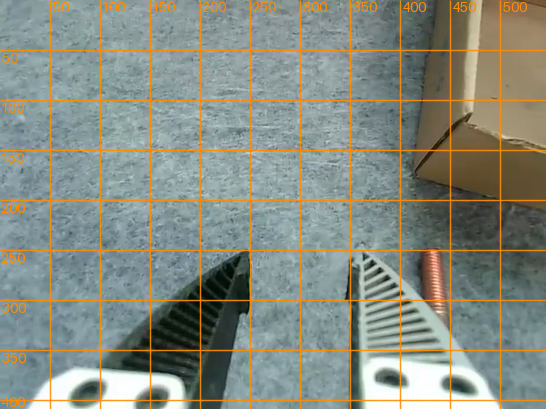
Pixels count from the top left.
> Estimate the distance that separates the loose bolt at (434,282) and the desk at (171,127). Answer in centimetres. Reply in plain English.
Estimated: 14.8cm.
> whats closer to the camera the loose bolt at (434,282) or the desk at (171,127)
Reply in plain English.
Going with the loose bolt.
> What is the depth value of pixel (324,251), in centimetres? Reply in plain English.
Roughly 17.9cm.
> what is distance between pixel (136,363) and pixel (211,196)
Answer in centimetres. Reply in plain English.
Roughly 11.1cm.
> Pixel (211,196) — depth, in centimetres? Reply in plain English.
Somewhere near 18.7cm.
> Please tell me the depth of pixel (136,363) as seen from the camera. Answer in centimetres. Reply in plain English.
It's 8.3cm away.
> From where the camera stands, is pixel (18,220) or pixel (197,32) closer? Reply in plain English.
That would be pixel (18,220).
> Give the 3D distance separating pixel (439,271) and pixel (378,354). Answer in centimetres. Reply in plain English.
Roughly 10.1cm.
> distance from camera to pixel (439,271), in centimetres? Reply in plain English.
Estimated at 17.1cm.
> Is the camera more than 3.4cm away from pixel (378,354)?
yes
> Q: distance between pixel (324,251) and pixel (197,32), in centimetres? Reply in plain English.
Looks like 15.4cm.
